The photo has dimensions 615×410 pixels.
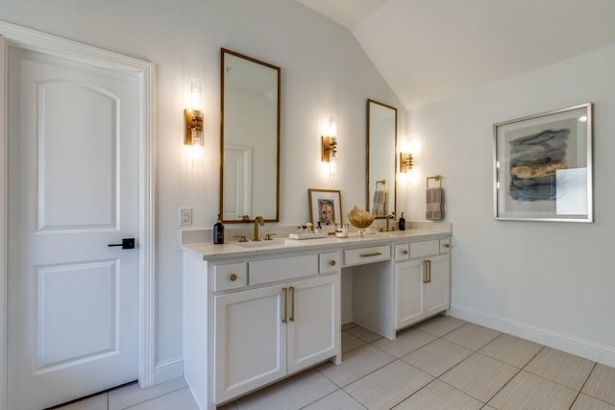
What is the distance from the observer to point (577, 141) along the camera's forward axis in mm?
2199

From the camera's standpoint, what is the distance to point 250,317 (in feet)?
5.41

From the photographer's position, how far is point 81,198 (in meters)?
1.70

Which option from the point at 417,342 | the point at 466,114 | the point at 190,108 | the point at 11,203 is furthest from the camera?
the point at 466,114

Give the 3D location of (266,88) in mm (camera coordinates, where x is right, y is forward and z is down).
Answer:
(-344, 2334, -979)

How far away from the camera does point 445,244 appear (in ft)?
9.68

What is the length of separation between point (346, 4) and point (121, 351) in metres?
3.35

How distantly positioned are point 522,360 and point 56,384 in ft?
10.4

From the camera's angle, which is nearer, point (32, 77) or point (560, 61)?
point (32, 77)

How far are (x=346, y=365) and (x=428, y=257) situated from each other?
1331mm

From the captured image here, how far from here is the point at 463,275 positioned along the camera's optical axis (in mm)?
2914

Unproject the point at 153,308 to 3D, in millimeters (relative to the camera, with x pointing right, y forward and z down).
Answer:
(-1022, 1838, 688)

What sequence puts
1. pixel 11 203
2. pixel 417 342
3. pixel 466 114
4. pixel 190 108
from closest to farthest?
pixel 11 203
pixel 190 108
pixel 417 342
pixel 466 114

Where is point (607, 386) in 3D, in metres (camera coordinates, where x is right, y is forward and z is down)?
(1.95, 1.80, 1.18)

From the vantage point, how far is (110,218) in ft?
5.85

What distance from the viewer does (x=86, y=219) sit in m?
1.71

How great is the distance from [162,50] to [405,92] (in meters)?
2.58

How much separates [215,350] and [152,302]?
24.7 inches

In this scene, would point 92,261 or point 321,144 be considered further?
point 321,144

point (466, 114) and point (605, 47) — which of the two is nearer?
point (605, 47)

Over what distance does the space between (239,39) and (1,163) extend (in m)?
1.70

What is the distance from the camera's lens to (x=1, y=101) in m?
1.45

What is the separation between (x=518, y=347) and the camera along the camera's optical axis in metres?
2.34
